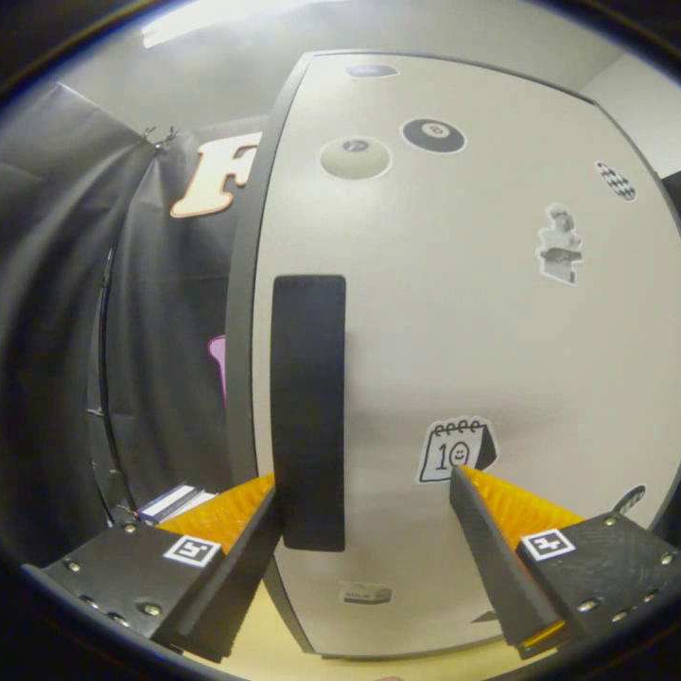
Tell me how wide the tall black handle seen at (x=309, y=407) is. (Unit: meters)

0.029 m

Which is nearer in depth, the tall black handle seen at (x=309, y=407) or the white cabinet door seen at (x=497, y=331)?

The tall black handle

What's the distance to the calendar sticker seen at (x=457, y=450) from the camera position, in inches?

6.1 in

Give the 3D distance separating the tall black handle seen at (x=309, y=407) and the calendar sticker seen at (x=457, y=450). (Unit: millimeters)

88 mm

